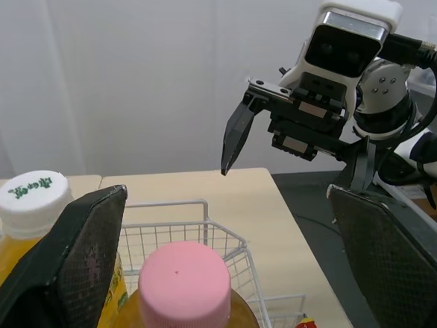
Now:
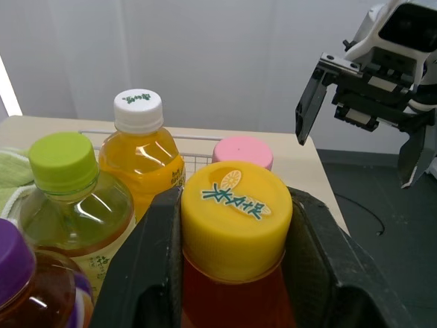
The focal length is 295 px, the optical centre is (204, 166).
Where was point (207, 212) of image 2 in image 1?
moved
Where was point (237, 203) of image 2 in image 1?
moved
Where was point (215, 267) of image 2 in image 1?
moved
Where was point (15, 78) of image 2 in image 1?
out of view
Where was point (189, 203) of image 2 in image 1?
moved
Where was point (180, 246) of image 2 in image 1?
on the gripper
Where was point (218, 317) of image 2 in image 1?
out of view
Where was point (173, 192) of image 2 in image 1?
on the gripper
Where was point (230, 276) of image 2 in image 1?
out of view
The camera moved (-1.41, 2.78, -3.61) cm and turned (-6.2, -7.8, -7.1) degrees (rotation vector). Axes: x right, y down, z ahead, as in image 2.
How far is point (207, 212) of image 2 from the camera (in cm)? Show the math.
In image 1: it moved, so can't triangulate
Estimated depth ~ 7.7 cm
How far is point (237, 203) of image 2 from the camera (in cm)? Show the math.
In image 1: it moved, so can't triangulate
Estimated depth ~ 7.9 cm
